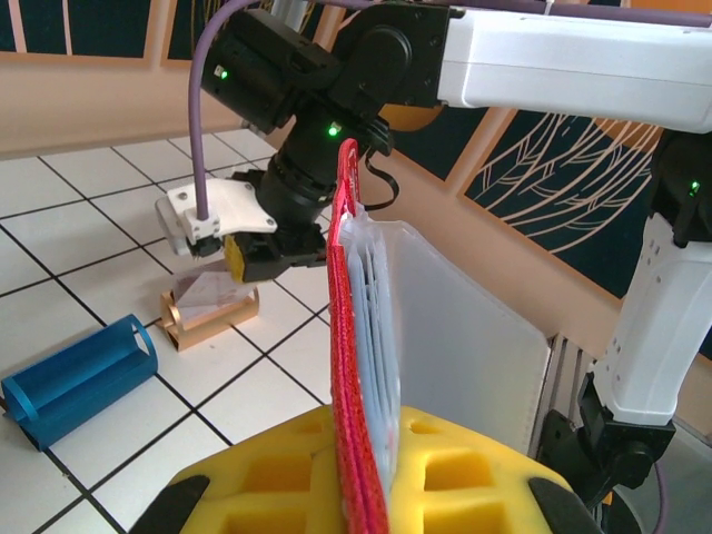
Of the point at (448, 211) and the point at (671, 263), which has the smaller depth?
The point at (671, 263)

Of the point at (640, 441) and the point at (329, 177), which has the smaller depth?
The point at (329, 177)

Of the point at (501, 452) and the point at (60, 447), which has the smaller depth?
The point at (501, 452)

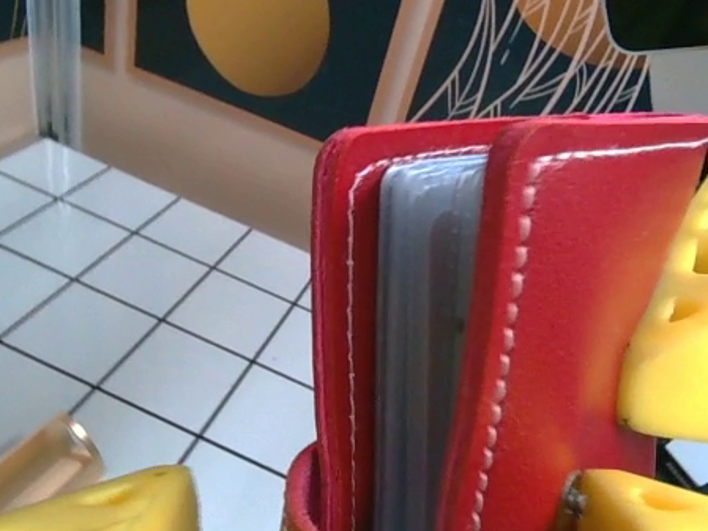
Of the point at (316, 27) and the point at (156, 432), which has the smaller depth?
The point at (156, 432)

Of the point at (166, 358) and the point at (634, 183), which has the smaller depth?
The point at (634, 183)

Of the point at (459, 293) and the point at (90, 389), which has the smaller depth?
The point at (459, 293)

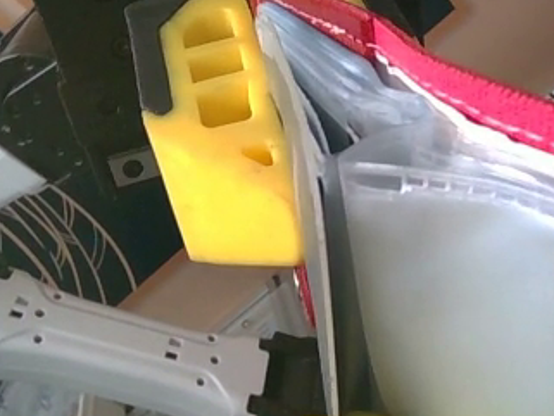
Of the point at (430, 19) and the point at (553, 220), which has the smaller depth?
The point at (553, 220)

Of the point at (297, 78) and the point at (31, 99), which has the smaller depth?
The point at (297, 78)

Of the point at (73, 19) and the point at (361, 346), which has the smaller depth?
The point at (361, 346)

